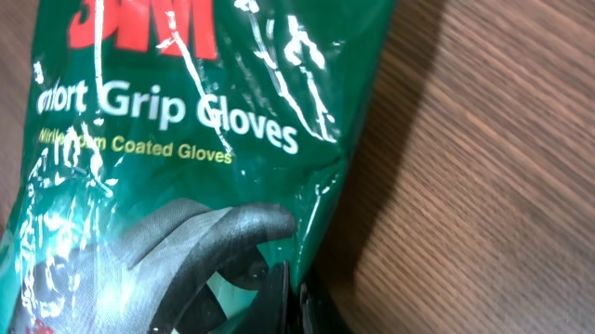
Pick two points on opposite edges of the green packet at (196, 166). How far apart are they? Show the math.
Actual span ≈ 10.2 cm
Edge pixels: (22, 166), (348, 166)
Apparent span = 348 - 22 = 326 px
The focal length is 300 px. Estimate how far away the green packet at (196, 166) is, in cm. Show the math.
Depth = focal length · actual span / apparent span = 300 · 10.2 / 326 = 9.4 cm
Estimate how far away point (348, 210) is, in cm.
9.6
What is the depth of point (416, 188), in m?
0.09
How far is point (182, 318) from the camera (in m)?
0.08
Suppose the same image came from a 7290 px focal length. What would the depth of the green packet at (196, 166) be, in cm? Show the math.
Depth = focal length · actual span / apparent span = 7290 · 10.2 / 326 = 228.1 cm
